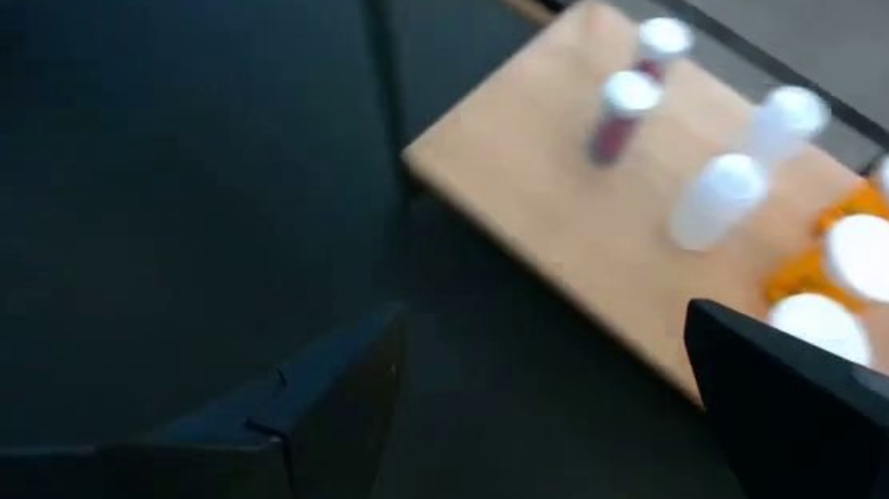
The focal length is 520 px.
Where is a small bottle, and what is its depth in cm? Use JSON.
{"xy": [729, 187], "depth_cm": 25.9}
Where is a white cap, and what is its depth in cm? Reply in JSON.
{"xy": [872, 258], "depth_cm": 24.4}
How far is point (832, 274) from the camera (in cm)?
24.5
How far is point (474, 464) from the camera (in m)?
0.29
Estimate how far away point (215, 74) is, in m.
0.38
